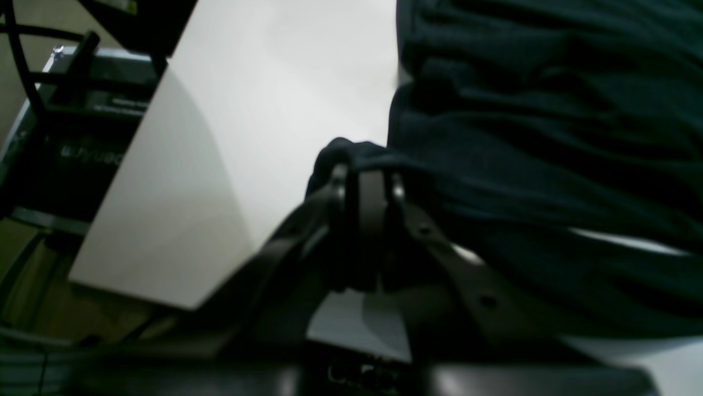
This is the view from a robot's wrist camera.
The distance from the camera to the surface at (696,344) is 7 in.
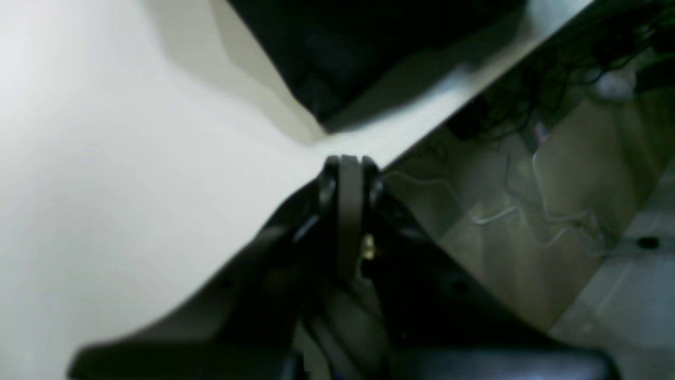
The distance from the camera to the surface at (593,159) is 45 in.
